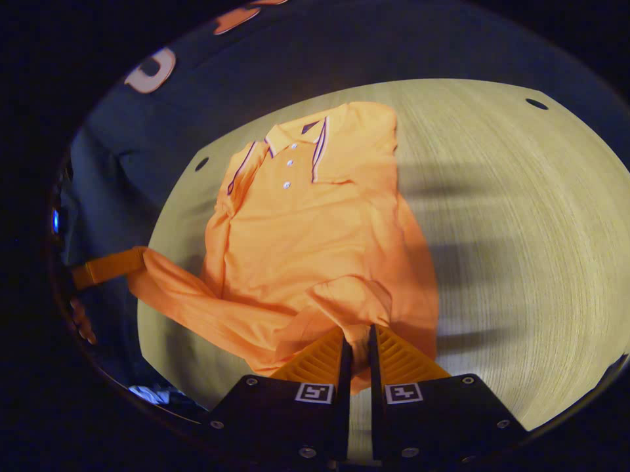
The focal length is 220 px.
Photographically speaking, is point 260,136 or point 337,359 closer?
point 337,359

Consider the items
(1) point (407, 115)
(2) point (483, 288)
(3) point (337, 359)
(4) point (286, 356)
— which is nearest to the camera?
(3) point (337, 359)

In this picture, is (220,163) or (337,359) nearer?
(337,359)

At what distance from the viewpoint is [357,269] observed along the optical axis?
0.16 m

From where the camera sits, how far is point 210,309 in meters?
0.19

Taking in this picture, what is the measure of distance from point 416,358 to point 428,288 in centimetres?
6.6

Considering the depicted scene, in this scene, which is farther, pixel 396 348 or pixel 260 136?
pixel 260 136

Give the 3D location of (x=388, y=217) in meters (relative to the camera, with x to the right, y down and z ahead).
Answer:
(0.061, -0.018, 0.168)

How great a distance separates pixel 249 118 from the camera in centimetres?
49.0

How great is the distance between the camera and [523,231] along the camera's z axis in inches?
4.51

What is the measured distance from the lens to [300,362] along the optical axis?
0.09 meters

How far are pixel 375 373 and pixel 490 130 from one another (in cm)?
32.7

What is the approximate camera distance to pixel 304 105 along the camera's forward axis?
0.40m

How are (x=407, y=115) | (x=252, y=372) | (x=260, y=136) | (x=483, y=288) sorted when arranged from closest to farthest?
(x=483, y=288) < (x=252, y=372) < (x=407, y=115) < (x=260, y=136)

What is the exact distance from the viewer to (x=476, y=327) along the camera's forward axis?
4.19 inches

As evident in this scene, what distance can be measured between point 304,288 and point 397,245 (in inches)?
3.43

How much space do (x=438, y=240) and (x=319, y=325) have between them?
12.4 cm

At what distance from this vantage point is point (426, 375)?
0.07 metres

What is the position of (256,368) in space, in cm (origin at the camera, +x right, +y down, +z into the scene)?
(-6.1, 13.5, 15.2)

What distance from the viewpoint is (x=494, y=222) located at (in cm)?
13.2

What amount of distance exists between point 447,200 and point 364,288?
11.8cm

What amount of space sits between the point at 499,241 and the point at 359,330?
140 millimetres

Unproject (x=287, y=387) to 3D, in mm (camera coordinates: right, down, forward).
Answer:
(-15, 67, 63)
